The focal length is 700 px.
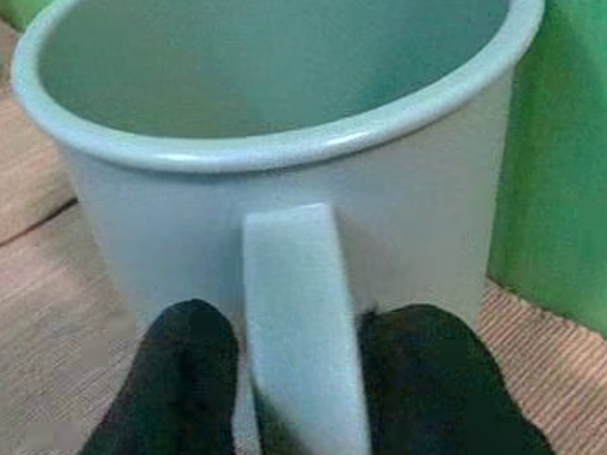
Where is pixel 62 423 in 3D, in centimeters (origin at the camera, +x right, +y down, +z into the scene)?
(-6.0, 4.9, 16.7)

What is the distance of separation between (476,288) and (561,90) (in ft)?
0.142

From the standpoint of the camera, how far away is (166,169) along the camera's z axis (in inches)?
3.76

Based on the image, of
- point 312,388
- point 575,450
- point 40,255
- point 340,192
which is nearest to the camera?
point 312,388

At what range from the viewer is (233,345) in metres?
0.086

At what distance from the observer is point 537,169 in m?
0.155

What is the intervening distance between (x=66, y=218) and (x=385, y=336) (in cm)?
17.3

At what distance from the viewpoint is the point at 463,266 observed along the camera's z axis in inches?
5.46

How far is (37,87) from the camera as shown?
11.1cm

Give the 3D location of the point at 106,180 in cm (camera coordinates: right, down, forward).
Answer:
(-3.0, -0.7, 10.6)

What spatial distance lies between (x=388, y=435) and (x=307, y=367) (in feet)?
0.043

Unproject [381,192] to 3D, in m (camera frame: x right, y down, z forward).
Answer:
(0.011, -0.005, 0.100)

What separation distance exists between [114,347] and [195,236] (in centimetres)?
9.1

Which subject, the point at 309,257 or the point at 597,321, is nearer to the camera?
the point at 309,257

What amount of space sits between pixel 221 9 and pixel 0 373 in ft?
0.362

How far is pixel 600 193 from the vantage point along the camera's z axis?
0.481 feet

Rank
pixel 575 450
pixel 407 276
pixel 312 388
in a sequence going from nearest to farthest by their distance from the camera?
pixel 312 388
pixel 407 276
pixel 575 450

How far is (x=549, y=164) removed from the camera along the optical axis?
0.152m

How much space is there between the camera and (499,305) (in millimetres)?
181

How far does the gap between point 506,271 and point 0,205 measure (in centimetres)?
16.7

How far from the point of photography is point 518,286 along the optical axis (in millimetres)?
180

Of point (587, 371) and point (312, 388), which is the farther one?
point (587, 371)

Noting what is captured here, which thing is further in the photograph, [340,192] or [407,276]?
[407,276]
